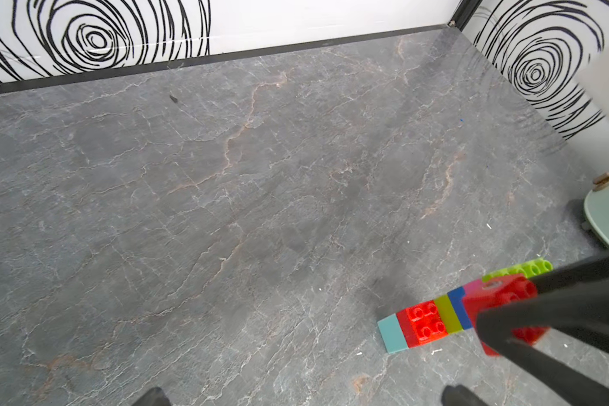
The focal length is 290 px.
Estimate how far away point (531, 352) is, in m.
0.134
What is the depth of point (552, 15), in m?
0.583
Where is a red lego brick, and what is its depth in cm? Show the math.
Location: (419, 320)
Endpoints: (402, 331), (440, 316)
Apparent span = √((440 - 402)² + (331 - 316)²) = 41 px
Real span ≈ 3.6 cm
Depth = focal length · real span / apparent span = 290 · 3.6 / 41 = 25.5 cm
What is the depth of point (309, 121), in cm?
41.8
